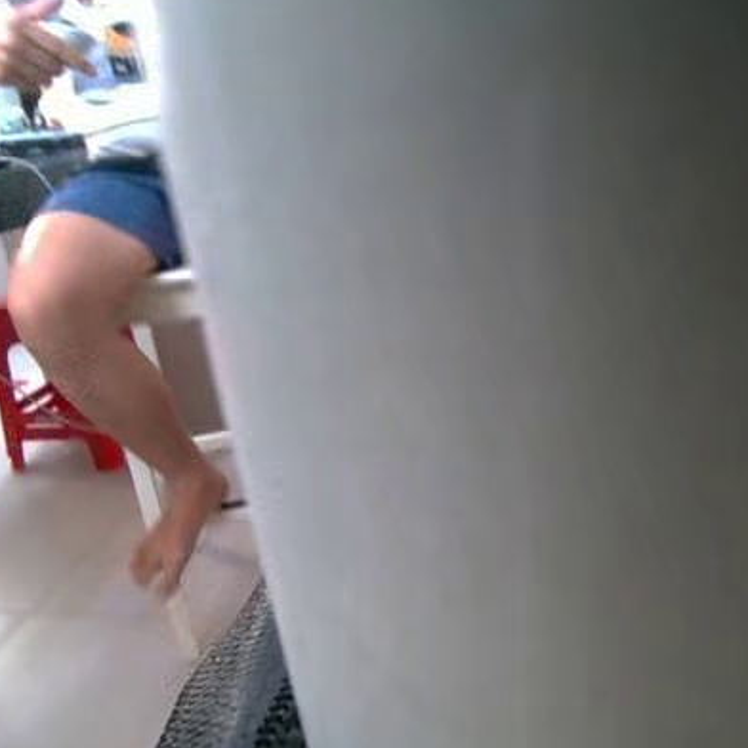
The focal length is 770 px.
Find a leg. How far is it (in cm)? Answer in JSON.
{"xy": [77, 273], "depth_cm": 93.2}
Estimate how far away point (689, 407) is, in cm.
4.7
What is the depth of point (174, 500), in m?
1.100
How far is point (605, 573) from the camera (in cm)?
5.1
